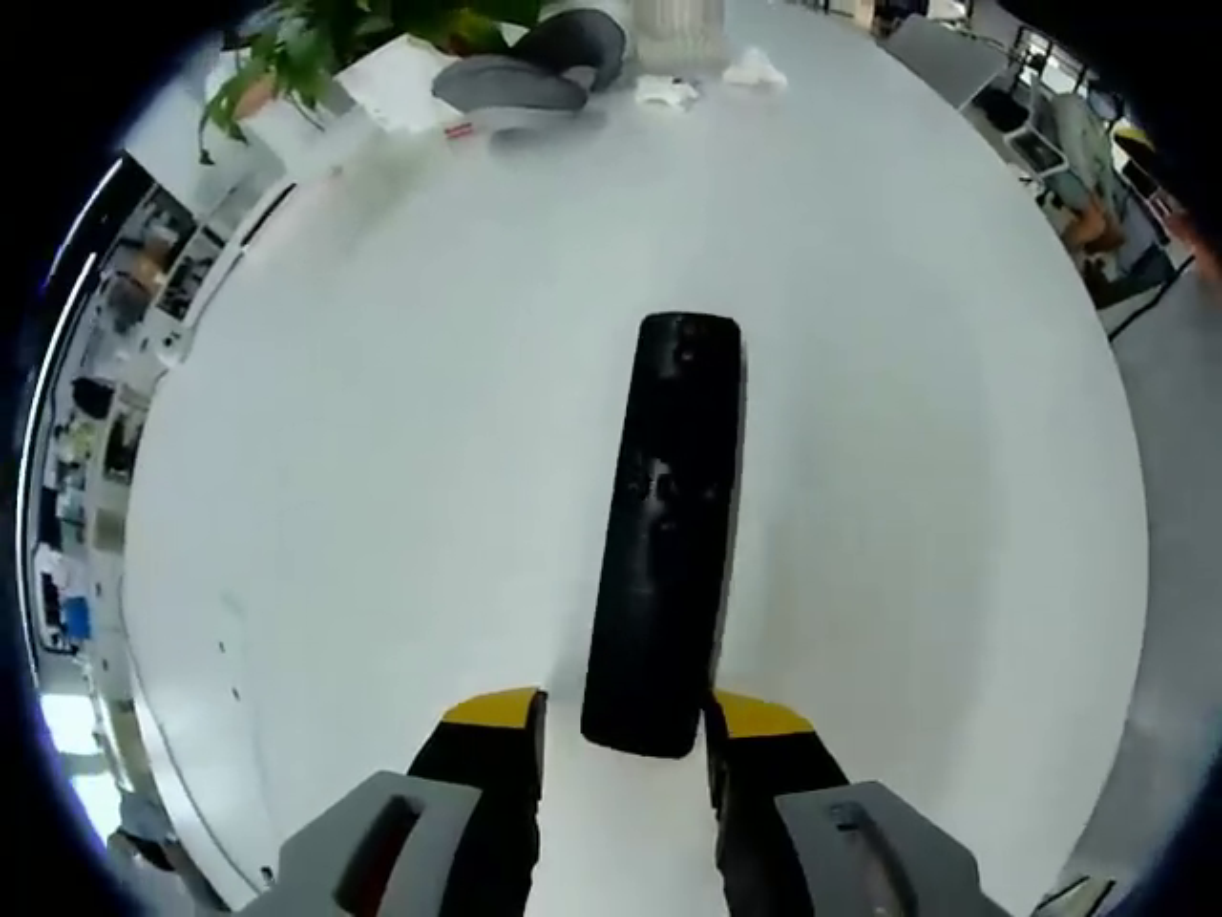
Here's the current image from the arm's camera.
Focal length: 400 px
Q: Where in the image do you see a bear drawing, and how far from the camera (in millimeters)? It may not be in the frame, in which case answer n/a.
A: n/a
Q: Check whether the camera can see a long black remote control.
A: Yes
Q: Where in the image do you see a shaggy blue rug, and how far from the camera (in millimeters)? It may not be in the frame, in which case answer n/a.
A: n/a
